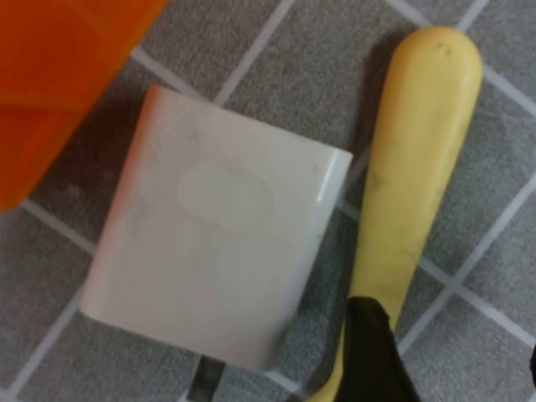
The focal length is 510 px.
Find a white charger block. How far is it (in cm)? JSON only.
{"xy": [218, 226], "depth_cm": 10.4}
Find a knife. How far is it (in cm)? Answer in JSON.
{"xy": [410, 167], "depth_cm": 12.1}
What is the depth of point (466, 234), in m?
0.13
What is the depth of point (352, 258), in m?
0.13
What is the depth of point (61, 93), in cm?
10.9
